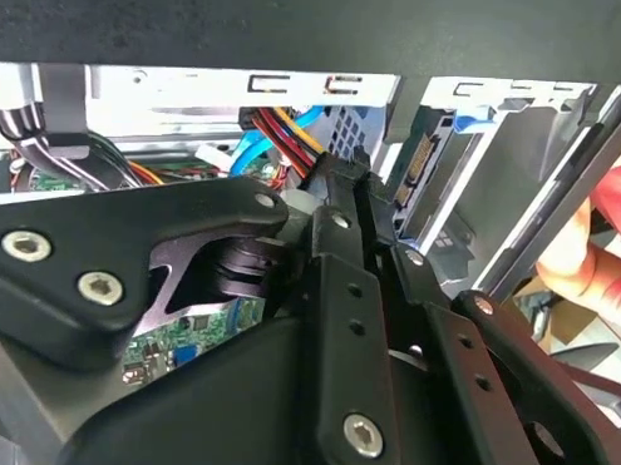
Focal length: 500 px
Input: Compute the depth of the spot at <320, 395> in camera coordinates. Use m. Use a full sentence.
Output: The camera sees the spot at <320, 395> at a depth of 0.070 metres.
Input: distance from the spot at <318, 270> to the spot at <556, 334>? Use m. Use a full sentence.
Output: The straight-line distance between the spot at <318, 270> and the spot at <556, 334> is 2.727 metres.
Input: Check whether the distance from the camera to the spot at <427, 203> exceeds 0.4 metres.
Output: no
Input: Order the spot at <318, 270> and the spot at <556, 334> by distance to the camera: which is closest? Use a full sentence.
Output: Depth-wise, of the spot at <318, 270> and the spot at <556, 334>, the nearer is the spot at <318, 270>.
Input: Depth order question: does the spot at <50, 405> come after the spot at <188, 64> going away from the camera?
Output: no
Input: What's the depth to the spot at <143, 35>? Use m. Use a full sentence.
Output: From where the picture was taken, the spot at <143, 35> is about 0.102 metres away.
